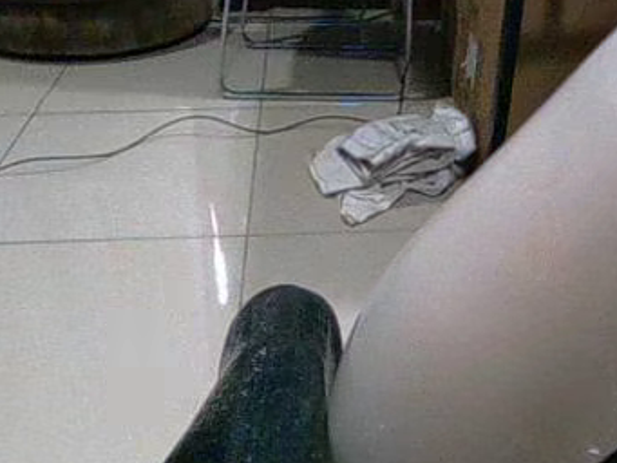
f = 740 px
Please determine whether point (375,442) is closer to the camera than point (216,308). yes
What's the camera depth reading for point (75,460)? Maybe 86.4 cm.
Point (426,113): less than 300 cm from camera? yes
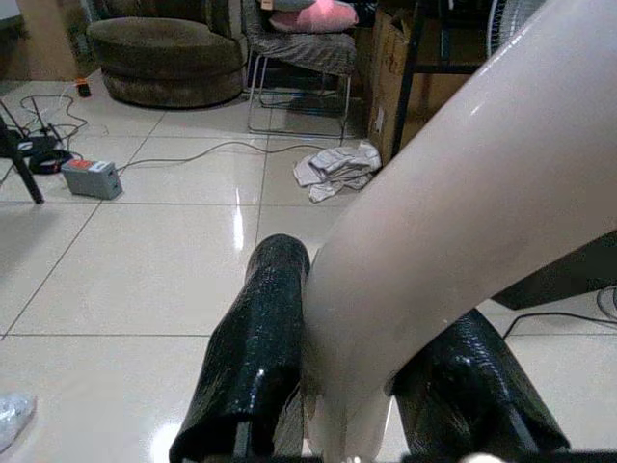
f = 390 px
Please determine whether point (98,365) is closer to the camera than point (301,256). no
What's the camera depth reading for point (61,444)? Maybe 67.4 cm.
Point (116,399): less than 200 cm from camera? yes
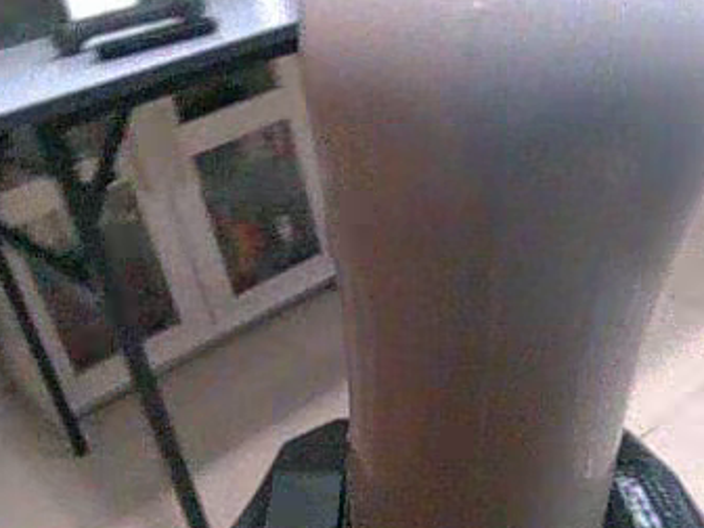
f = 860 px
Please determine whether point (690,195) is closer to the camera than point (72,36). yes
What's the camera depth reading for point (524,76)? Maybe 5.3 cm.
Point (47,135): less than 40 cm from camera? no
